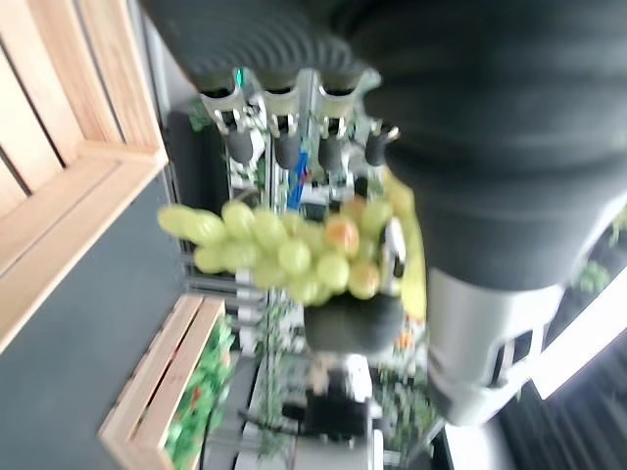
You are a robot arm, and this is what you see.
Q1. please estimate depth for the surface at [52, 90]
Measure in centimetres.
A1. ~38.7 cm.

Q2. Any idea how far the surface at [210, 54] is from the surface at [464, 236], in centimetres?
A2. ~7.4 cm.

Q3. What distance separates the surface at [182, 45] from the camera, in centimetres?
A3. ~7.4 cm.

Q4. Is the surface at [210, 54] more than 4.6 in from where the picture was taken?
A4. No.

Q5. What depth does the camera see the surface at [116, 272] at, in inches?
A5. ~22.7 in.

